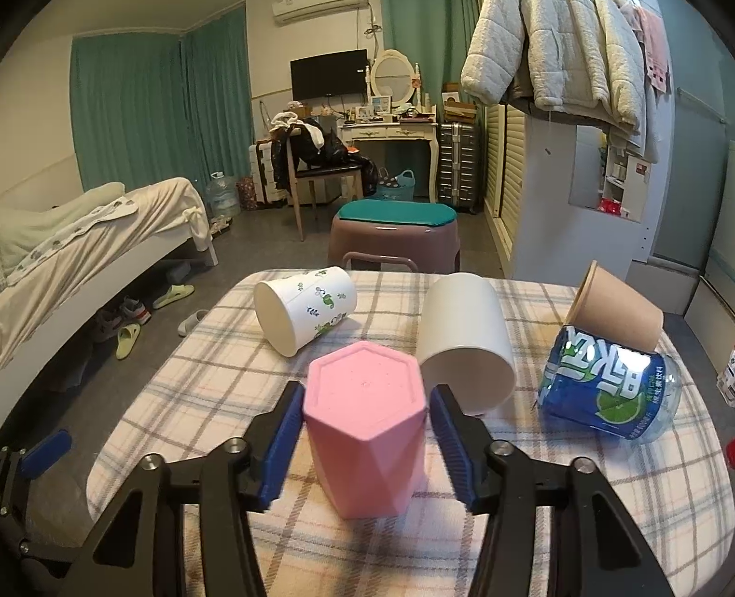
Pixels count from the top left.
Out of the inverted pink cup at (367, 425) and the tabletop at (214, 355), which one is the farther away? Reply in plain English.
The tabletop lies farther out.
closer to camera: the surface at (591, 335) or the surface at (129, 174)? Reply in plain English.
The surface at (591, 335) is closer to the camera.
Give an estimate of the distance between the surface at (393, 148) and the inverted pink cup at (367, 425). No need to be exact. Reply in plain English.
About 2.41 meters apart.
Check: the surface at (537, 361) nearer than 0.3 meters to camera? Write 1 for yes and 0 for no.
1
